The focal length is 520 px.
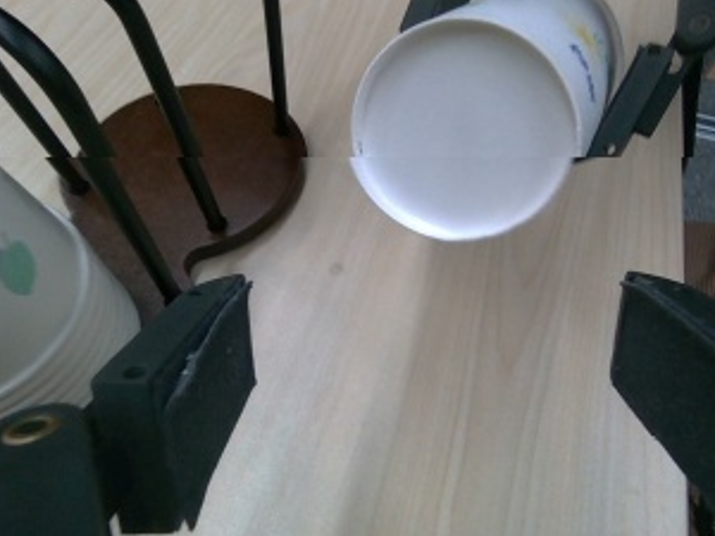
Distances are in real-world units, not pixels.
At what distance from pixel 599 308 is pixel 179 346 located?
0.192 meters

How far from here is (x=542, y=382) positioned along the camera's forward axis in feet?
0.653

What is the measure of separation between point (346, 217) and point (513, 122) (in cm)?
13.5

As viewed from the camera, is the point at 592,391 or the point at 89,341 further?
the point at 592,391

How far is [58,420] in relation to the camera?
64mm

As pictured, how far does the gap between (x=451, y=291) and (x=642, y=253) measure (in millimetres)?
93

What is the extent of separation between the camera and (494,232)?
0.120 metres

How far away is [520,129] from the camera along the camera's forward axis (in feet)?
0.359

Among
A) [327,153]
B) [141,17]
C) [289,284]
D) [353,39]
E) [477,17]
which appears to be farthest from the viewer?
[353,39]

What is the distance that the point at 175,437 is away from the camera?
0.222ft

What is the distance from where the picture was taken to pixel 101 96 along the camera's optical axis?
10.92 inches

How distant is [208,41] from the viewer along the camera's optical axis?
0.302 metres

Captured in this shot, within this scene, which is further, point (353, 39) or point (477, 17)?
point (353, 39)

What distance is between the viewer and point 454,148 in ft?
0.386

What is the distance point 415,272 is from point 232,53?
17.3cm

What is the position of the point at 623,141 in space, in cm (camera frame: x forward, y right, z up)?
(14.0, 7.4, 3.5)

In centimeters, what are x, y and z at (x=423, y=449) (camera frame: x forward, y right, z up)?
(18.6, 2.4, -6.6)

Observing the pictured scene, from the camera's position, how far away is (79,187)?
0.742ft

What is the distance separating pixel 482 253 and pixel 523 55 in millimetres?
133

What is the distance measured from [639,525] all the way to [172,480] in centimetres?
17.2

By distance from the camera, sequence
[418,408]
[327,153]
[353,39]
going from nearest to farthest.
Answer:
[418,408] → [327,153] → [353,39]

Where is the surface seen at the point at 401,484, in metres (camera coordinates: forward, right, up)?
(0.180, 0.016, -0.076)

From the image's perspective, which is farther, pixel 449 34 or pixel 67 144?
pixel 67 144
